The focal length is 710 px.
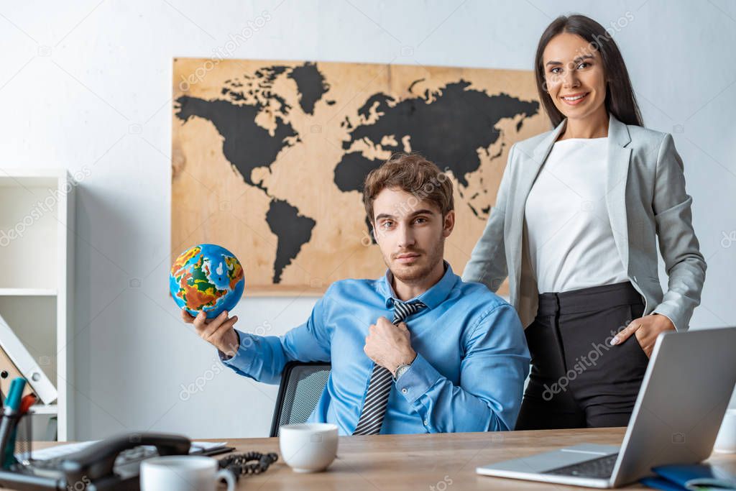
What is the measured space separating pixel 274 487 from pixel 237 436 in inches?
80.7

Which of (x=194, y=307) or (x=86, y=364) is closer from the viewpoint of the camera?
(x=194, y=307)

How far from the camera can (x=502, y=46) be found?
3.20m

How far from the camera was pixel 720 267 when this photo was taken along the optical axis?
3328 millimetres

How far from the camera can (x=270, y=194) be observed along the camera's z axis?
3014mm

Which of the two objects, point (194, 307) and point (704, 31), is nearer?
point (194, 307)

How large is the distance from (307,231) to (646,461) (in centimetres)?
214

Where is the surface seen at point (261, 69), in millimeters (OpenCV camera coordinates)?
(-456, -752, 3016)

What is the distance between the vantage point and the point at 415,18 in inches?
124

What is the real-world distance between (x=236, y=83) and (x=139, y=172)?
0.56 metres

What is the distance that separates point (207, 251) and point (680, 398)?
1089mm

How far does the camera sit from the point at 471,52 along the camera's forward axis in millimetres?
3176

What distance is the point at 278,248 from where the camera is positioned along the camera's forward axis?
9.86 feet

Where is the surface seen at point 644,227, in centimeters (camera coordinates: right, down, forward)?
(76, -5, 193)

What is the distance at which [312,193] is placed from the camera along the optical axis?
304 centimetres

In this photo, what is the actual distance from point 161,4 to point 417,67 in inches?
44.1

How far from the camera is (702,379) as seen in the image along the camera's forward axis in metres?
1.06

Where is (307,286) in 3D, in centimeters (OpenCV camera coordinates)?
(-26, 17, 302)

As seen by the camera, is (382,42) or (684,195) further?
(382,42)

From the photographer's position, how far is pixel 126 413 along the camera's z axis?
114 inches

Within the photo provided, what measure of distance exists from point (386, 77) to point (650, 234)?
60.3 inches
